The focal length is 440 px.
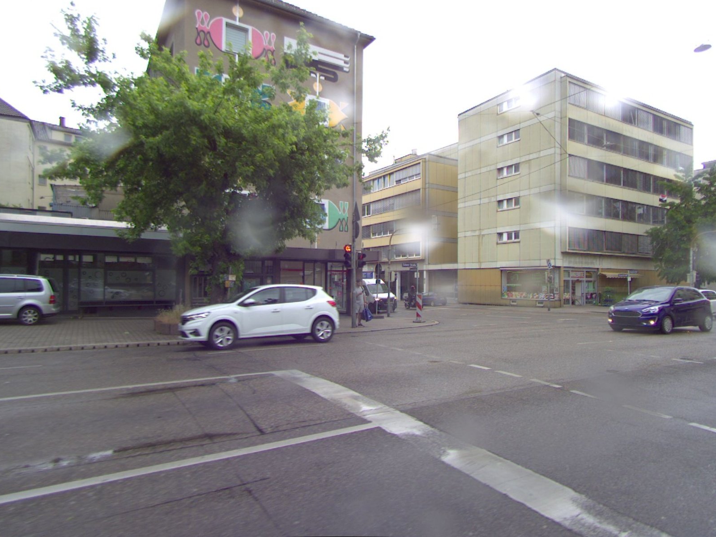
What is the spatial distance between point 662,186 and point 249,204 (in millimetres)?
44283

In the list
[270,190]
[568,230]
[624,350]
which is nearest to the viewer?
[624,350]

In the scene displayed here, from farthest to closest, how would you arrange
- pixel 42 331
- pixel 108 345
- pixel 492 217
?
pixel 492 217, pixel 42 331, pixel 108 345

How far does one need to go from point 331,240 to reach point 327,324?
45.7 ft

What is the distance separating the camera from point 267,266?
2317cm

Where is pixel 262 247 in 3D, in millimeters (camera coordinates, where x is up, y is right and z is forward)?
(680, -3245, 14868)

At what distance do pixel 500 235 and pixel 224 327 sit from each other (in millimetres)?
36050

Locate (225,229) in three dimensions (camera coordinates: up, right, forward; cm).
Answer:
(121, -427, 1406)

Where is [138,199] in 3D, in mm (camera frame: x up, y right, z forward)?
(2181, -7211, 14277)

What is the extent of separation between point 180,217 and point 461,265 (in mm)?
36796

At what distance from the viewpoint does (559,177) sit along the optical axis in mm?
38000

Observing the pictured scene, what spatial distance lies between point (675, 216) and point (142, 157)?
44130 mm

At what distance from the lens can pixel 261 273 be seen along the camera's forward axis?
2232 cm

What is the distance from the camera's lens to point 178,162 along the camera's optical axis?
489 inches

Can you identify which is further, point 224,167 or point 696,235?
point 696,235

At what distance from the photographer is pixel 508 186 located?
136 feet

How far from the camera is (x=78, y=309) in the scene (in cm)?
1852

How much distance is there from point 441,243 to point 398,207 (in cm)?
711

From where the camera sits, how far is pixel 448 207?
53.1 m

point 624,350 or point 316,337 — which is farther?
point 316,337

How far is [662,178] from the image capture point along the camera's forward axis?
46954 mm

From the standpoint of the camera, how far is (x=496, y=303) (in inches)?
1591

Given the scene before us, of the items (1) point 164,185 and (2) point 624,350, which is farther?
(1) point 164,185
